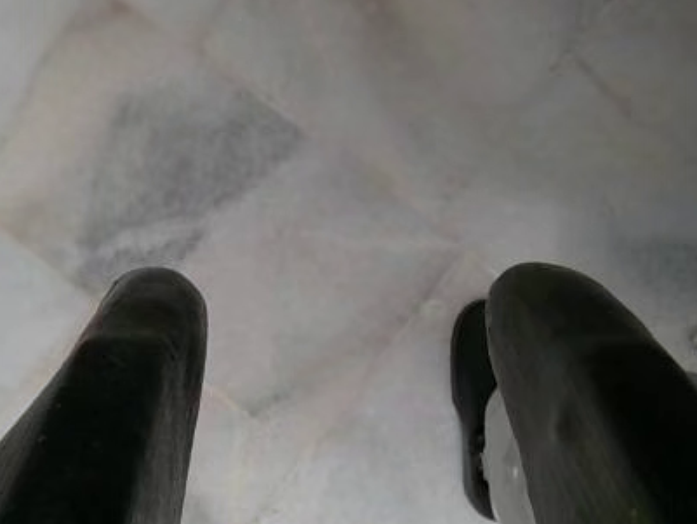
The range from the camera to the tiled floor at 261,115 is 65.5 cm.
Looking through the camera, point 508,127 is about 64.3 cm away.
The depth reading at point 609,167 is 64.0 cm.
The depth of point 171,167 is 66.1 cm.
